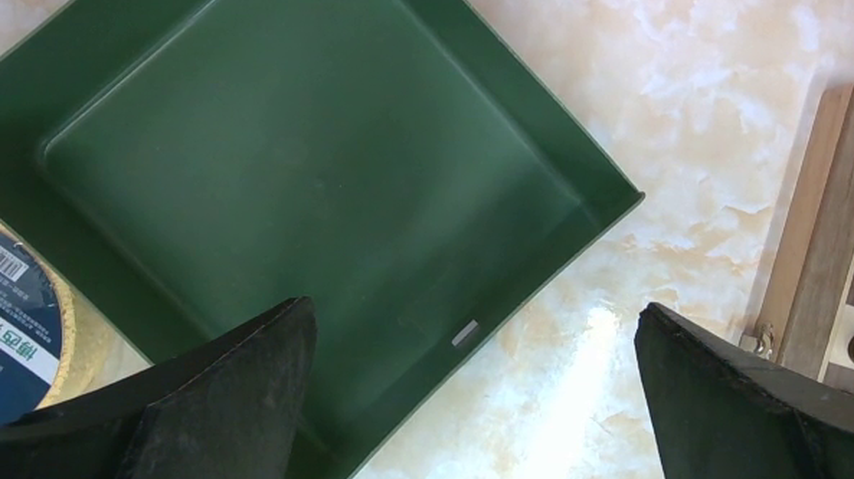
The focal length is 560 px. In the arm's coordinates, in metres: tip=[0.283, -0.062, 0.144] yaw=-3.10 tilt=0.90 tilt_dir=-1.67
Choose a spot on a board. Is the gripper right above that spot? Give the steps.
Board: pixel (828, 230)
Spot straight below the gripper: (428, 289)
Gap right in the image ≈ 0.199 m
Gap up in the image ≈ 0.029 m
Image right, in the arm's axes = (cos(yaw), sin(yaw)) = (cos(-3.10), sin(-3.10)) = (-0.999, -0.042)
Image up, in the arm's axes = (-sin(yaw), cos(yaw)) = (0.042, -0.999)
Move = gap right × image right + gap up × image up = 0.199 × (-0.999, -0.042) + 0.029 × (0.042, -0.999) = (-0.198, -0.037) m
Goal = tip + move = (0.283, -0.062) + (-0.198, -0.037) = (0.085, -0.099) m
Distance to move = √((-0.198)² + (-0.037)²) = 0.201 m
Lined up (within 0.02 m)? 0.201 ≥ 0.02, so no
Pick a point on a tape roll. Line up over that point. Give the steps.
Tape roll: pixel (22, 324)
Spot straight below the gripper: (428, 289)
Gap right in the image ≈ -0.162 m
Gap up in the image ≈ -0.010 m
Image right, in the arm's axes = (cos(yaw), sin(yaw)) = (cos(-3.10), sin(-3.10)) = (-0.999, -0.042)
Image up, in the arm's axes = (-sin(yaw), cos(yaw)) = (0.042, -0.999)
Move = gap right × image right + gap up × image up = -0.162 × (-0.999, -0.042) + (-0.010) × (0.042, -0.999) = (0.161, 0.017) m
Goal = tip + move = (0.283, -0.062) + (0.161, 0.017) = (0.444, -0.045) m
Distance to move = √(0.161² + 0.017²) = 0.162 m
Lined up before the move (within 0.02 m)? 0.162 ≥ 0.02, so no
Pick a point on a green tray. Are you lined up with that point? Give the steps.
Green tray: pixel (288, 173)
Spot straight below the gripper: (428, 289)
Gap right in the image ≈ -0.067 m
Gap up in the image ≈ 0.056 m
Image right, in the arm's axes = (cos(yaw), sin(yaw)) = (cos(-3.10), sin(-3.10)) = (-0.999, -0.042)
Image up, in the arm's axes = (-sin(yaw), cos(yaw)) = (0.042, -0.999)
Move = gap right × image right + gap up × image up = -0.067 × (-0.999, -0.042) + 0.056 × (0.042, -0.999) = (0.069, -0.053) m
Goal = tip + move = (0.283, -0.062) + (0.069, -0.053) = (0.352, -0.115) m
Distance to move = √(0.069² + (-0.053)²) = 0.087 m
Lined up (within 0.02 m)? 0.087 ≥ 0.02, so no
